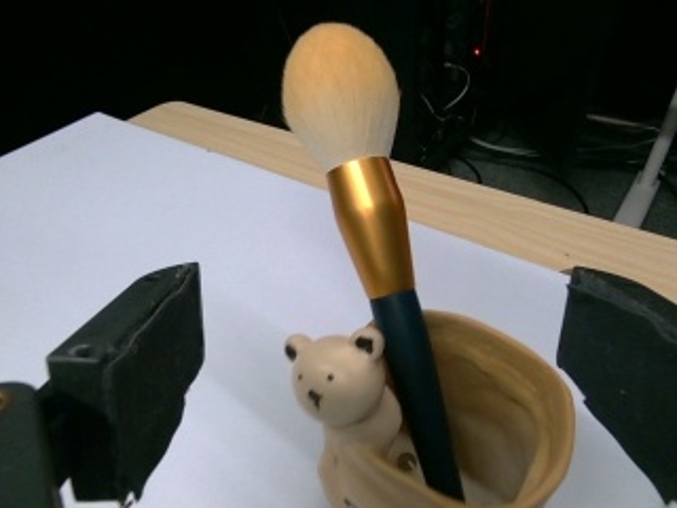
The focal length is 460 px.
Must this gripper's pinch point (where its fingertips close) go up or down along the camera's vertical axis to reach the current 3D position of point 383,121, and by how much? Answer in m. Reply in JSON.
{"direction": "up", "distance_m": 0.051}

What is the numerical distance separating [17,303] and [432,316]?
0.289 m

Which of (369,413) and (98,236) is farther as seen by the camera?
(98,236)

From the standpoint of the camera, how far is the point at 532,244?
1.079 ft

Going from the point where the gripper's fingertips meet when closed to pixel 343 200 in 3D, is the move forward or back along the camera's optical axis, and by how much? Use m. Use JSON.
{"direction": "forward", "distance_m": 0.043}

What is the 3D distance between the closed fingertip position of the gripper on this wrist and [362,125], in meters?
0.061

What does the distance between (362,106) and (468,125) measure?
1514 mm

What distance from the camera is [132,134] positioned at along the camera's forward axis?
488 millimetres

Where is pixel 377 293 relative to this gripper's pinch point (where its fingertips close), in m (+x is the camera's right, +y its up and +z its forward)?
(0.005, -0.007, 0.041)

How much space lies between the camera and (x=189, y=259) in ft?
1.072

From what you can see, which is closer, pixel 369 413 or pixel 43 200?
pixel 369 413

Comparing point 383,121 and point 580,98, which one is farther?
point 580,98

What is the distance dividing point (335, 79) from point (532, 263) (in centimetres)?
20.1

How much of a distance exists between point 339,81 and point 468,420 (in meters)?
0.148

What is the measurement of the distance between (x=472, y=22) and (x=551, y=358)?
148.0 centimetres

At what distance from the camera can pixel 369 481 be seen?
0.140 meters

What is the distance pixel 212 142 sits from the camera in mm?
493

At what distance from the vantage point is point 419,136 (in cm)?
143.3

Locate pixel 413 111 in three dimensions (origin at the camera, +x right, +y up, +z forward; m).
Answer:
(0.219, 0.416, 1.340)

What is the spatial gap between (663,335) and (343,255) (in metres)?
0.247

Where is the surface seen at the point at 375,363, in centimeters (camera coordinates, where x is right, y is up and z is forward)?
(1.0, -3.1, 13.0)

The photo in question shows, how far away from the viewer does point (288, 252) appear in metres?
0.321

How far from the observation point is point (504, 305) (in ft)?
0.875

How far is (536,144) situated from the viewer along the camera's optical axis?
57.69 inches

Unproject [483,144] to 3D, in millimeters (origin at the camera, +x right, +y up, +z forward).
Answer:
(496, 373, 1574)

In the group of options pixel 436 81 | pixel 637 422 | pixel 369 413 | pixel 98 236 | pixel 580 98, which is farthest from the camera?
pixel 436 81

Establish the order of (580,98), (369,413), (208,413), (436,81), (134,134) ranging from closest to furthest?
(369,413), (208,413), (134,134), (580,98), (436,81)
